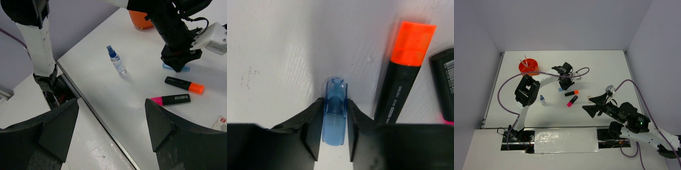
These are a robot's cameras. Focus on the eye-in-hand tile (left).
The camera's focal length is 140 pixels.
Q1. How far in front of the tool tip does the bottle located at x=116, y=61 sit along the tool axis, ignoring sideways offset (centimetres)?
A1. Approx. 27.7 cm

